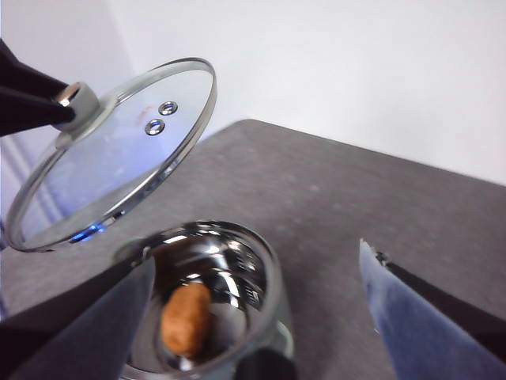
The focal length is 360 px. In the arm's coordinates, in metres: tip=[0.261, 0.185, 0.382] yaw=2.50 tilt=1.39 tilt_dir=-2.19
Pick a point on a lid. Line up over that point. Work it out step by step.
Lid: at (119, 151)
Where the gripper would land: below the image
Gap right in the image ≈ -0.111 m
Gap up in the image ≈ 0.154 m
Image right, in the arm's axes = (cos(yaw), sin(yaw)) = (cos(2.50), sin(2.50)) = (-0.801, 0.598)
Image up, in the arm's axes = (-sin(yaw), cos(yaw)) = (-0.598, -0.801)
Move = gap right × image right + gap up × image up = -0.111 × (-0.801, 0.598) + 0.154 × (-0.598, -0.801) = (-0.003, -0.190) m
New position = tip + move = (0.261, 0.185) + (-0.003, -0.190) = (0.258, -0.005) m
Distance to move = √((-0.003)² + (-0.190)²) = 0.190 m
Lined up already (within 0.02 m)? 0.190 ≥ 0.02, so no
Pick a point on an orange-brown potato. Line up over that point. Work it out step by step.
Orange-brown potato: at (186, 317)
Where the gripper would land: below the image
Gap right in the image ≈ -0.111 m
Gap up in the image ≈ 0.188 m
Image right, in the arm's axes = (cos(yaw), sin(yaw)) = (cos(2.50), sin(2.50)) = (-0.801, 0.598)
Image up, in the arm's axes = (-sin(yaw), cos(yaw)) = (-0.598, -0.801)
Move = gap right × image right + gap up × image up = -0.111 × (-0.801, 0.598) + 0.188 × (-0.598, -0.801) = (-0.024, -0.217) m
New position = tip + move = (0.261, 0.185) + (-0.024, -0.217) = (0.237, -0.032) m
Distance to move = √((-0.024)² + (-0.217)²) = 0.218 m
Lined up already (within 0.02 m)? 0.218 ≥ 0.02, so no
